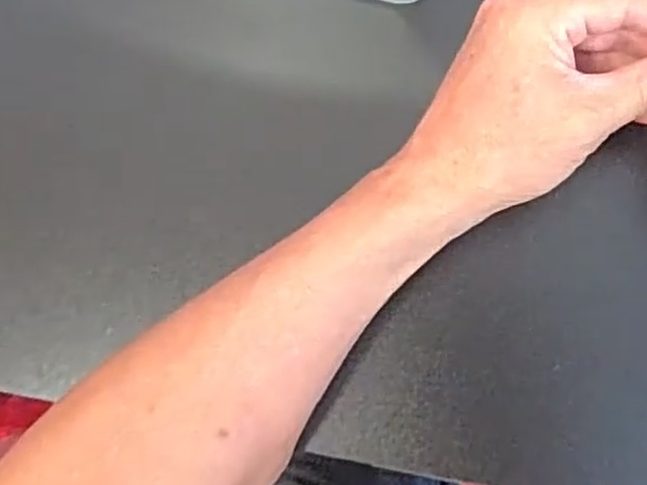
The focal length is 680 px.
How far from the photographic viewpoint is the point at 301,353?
0.279 metres

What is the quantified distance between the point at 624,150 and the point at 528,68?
0.151 meters

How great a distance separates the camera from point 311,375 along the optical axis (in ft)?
0.937

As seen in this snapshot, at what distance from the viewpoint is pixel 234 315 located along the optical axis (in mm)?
277

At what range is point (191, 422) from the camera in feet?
0.892

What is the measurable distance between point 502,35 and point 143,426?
0.629 ft

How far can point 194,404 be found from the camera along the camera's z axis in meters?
0.272

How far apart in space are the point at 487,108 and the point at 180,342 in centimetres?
14.6

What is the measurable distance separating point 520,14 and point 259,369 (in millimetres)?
165

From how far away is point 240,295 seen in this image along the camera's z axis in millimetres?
279

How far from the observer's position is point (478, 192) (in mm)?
259

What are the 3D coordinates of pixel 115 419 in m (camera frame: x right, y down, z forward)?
(-0.069, 0.059, 0.273)

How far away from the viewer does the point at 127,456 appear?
0.887ft

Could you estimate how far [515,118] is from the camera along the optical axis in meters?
0.247

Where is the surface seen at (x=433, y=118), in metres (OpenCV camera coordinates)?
(0.046, -0.051, 0.269)

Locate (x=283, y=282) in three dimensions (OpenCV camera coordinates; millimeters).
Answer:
(-12, 13, 273)
